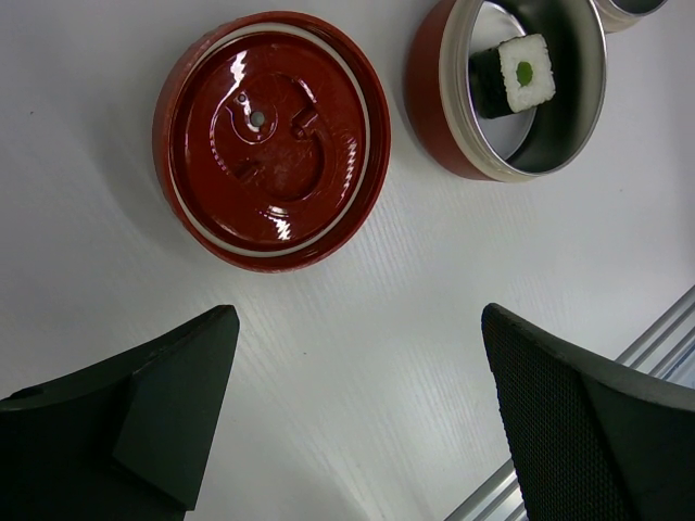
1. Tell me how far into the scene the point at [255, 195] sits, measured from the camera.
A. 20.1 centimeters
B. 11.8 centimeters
A
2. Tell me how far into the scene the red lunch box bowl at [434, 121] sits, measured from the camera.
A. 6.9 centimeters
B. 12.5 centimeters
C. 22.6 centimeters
C
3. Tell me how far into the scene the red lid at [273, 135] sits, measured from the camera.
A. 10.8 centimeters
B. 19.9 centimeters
B
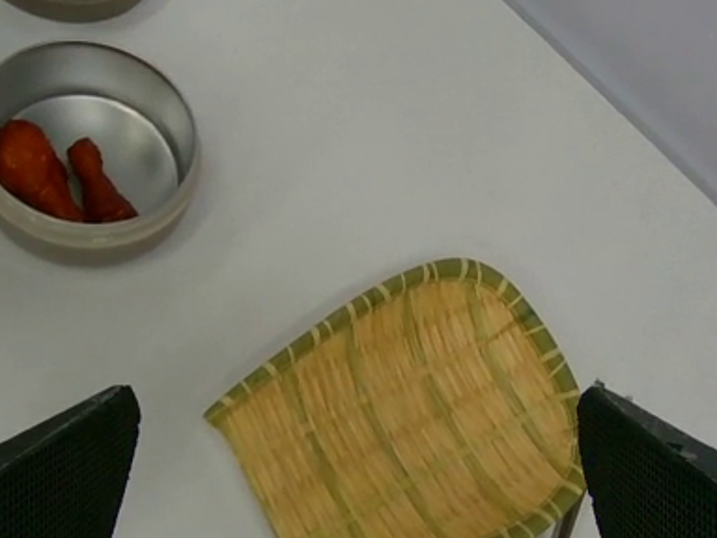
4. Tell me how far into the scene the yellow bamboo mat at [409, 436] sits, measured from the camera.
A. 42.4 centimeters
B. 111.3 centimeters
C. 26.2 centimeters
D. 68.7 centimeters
A
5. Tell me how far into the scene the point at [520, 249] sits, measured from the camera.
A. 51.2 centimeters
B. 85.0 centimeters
A
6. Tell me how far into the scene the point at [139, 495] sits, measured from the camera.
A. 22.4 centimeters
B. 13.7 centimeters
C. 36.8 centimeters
C
